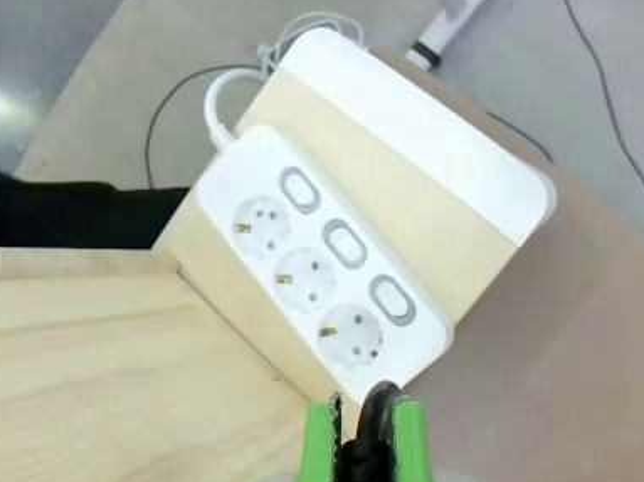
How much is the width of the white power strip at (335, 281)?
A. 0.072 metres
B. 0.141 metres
A

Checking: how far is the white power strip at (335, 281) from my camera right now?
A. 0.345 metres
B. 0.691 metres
A

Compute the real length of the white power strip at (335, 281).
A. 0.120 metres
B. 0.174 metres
B

